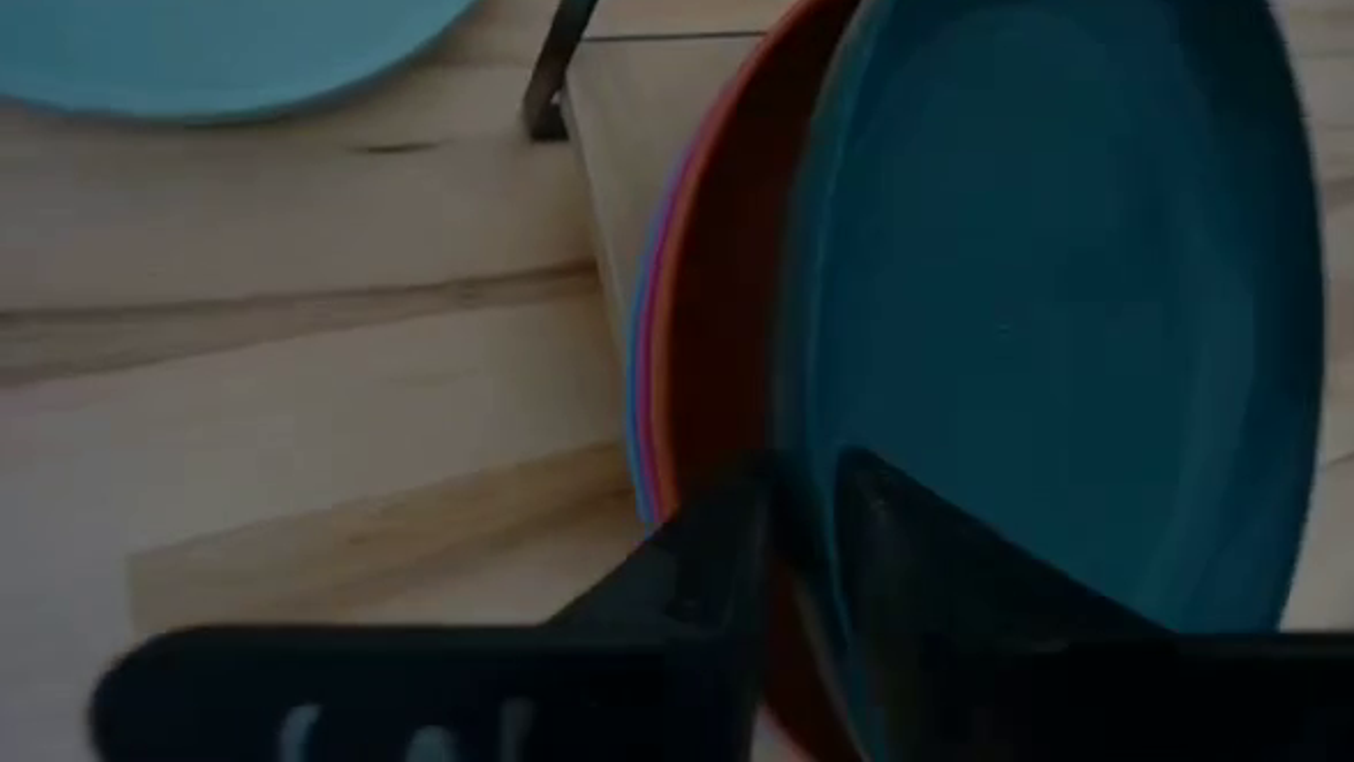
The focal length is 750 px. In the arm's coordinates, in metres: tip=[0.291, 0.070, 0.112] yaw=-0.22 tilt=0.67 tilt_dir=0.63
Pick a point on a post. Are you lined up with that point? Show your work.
Post: at (569, 49)
Spot straight below the gripper: (585, 470)
Error right in the picture: about -0.023 m
Error up in the picture: about 0.094 m
Picture right, in the arm's axes = (cos(yaw), sin(yaw)) = (cos(-0.22), sin(-0.22)) = (0.976, -0.218)
Picture up, in the arm's axes = (-sin(yaw), cos(yaw)) = (0.218, 0.976)
Move = error right * picture right + error up * picture up = -0.023 * (0.976, -0.218) + 0.094 * (0.218, 0.976) = (-0.002, 0.097) m
New position = tip + move = (0.291, 0.070) + (-0.002, 0.097) = (0.289, 0.167) m
Distance to move = sqrt((-0.002)^2 + 0.097^2) = 0.097 m
Lined up (within 0.02 m)? 0.097 >= 0.02, so no
